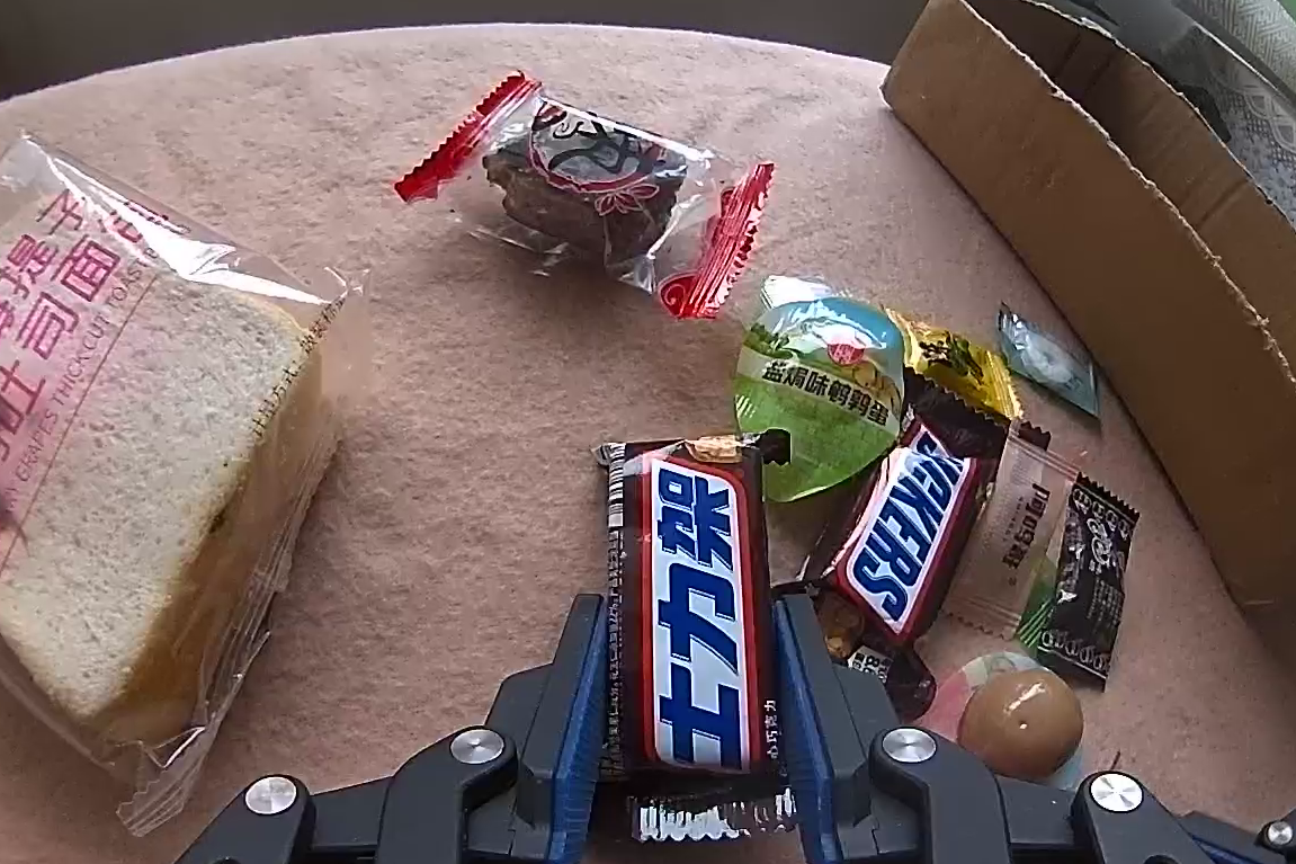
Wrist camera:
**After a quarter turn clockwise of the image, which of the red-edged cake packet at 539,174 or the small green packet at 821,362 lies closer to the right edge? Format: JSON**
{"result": "the red-edged cake packet"}

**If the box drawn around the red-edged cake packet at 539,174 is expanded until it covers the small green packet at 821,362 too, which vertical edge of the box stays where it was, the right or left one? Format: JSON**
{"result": "left"}

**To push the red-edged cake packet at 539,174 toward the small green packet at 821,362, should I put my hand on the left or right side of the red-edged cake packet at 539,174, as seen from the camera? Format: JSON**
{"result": "left"}

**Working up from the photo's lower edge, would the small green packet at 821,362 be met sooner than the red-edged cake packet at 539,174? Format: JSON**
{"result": "yes"}

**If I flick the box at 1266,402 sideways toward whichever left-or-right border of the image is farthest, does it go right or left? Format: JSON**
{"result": "left"}

